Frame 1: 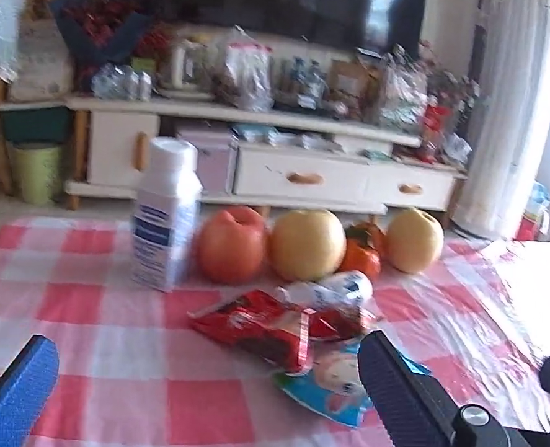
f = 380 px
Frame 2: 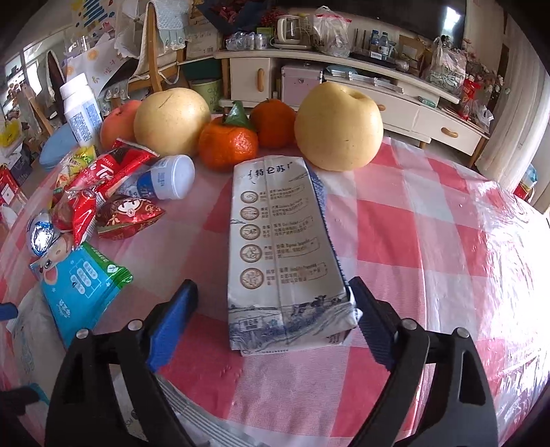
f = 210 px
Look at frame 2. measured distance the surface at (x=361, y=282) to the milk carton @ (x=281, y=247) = 4.6cm
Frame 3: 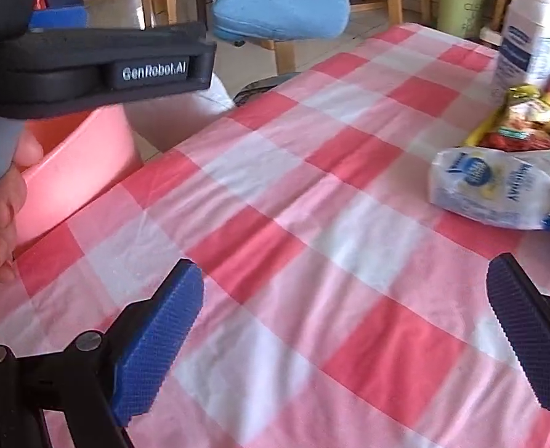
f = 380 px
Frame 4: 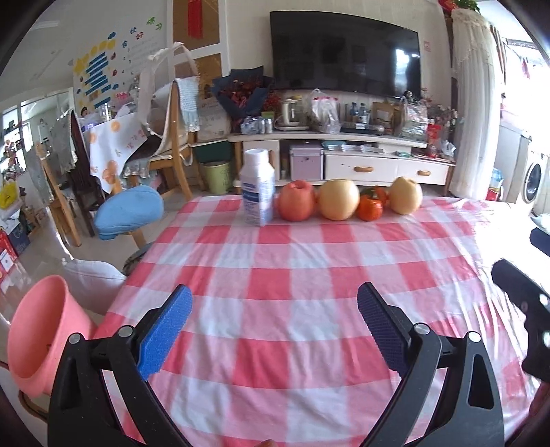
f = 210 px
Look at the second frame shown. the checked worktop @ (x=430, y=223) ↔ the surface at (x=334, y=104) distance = 12.9cm
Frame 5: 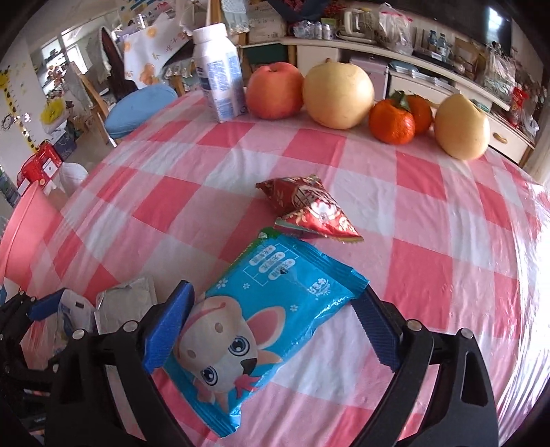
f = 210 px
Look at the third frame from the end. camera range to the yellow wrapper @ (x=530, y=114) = 23.9cm
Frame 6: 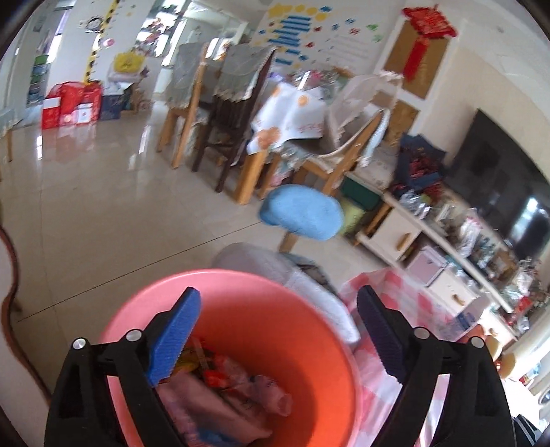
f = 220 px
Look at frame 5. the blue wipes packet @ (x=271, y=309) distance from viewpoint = 9.0cm
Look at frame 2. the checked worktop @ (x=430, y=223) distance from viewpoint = 14.6cm
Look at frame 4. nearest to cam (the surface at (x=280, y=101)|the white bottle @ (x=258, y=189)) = the white bottle @ (x=258, y=189)
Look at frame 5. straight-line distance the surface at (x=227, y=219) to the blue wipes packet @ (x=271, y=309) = 8.7cm
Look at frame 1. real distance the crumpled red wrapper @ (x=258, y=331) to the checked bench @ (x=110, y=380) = 11.8cm
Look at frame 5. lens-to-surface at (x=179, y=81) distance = 110.1cm
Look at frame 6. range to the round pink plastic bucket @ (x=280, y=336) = 21.6cm
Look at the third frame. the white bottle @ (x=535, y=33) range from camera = 22.1cm
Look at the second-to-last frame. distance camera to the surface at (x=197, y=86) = 126.9cm
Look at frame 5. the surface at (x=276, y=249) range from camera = 11.2cm
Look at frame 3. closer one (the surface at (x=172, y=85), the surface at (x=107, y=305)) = the surface at (x=172, y=85)
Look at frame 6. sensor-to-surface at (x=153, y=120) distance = 223.3cm
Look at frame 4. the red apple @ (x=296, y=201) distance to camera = 37.1cm
